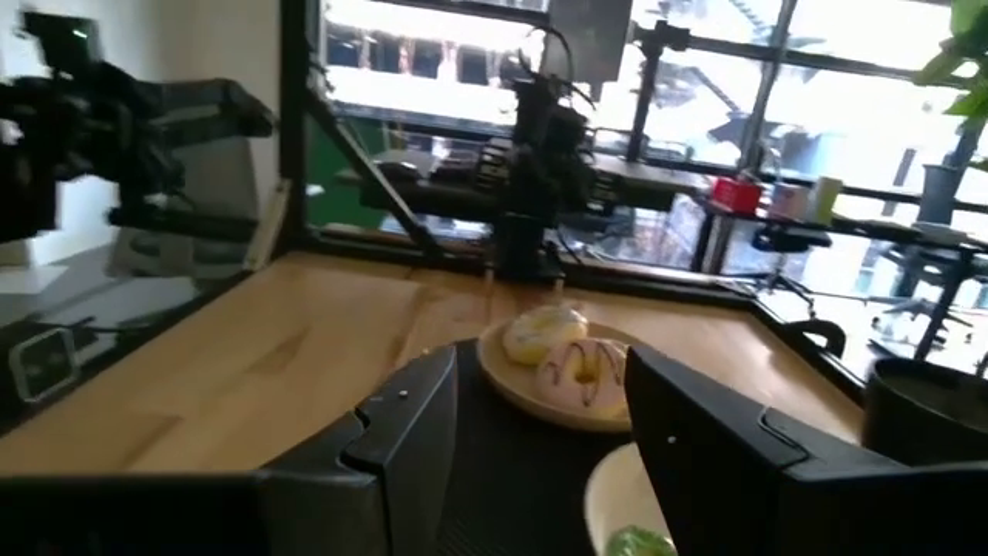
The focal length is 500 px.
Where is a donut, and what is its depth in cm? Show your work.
Location: (550, 325)
Edge pixels: (506, 353), (577, 312)
Span in the image = √((577 − 506)² + (353 − 312)²) = 82 px
True span ≈ 8.3 cm
Depth = focal length × true span ÷ span in the image = 500 × 8.3 ÷ 82 = 50.6 cm
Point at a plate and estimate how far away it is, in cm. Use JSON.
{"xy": [510, 376], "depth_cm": 46.4}
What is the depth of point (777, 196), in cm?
228.9
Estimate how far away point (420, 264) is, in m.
0.776
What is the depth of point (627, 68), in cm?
102.3
